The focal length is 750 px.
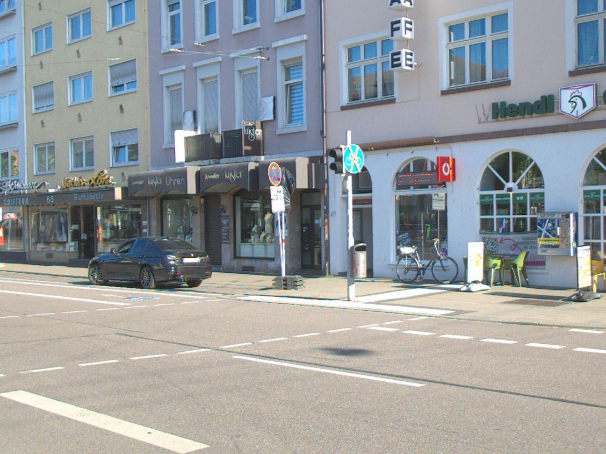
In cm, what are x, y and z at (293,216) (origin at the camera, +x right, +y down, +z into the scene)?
(-32, -34, 2580)

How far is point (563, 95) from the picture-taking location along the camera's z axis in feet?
60.1

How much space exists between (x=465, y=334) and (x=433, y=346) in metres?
1.31

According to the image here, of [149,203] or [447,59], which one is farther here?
[149,203]

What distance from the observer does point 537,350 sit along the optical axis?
9150 millimetres

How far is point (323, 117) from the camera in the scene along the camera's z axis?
24310mm

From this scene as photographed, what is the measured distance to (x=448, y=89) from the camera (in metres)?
20.9

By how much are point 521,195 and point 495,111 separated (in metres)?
2.21

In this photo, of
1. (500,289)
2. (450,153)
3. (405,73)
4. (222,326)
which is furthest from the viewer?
(405,73)

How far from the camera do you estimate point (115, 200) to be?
3344 centimetres

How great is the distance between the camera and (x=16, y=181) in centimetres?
4125

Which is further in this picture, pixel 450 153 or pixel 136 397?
pixel 450 153

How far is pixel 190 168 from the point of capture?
27.3 metres

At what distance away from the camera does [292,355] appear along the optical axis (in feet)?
29.7

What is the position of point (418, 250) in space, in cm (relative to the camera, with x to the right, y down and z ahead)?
(317, 61, 2058)

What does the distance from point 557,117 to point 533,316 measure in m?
7.69

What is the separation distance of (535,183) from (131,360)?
16304 millimetres

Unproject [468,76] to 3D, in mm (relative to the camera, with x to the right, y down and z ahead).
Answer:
(4554, -3962, 20606)

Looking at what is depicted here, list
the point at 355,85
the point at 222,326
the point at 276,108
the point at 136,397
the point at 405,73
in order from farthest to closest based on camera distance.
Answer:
the point at 276,108
the point at 355,85
the point at 405,73
the point at 222,326
the point at 136,397

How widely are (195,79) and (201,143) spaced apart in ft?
8.90

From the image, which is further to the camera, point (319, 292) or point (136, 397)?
point (319, 292)

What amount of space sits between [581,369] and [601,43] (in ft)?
40.1

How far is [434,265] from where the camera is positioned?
1989 cm
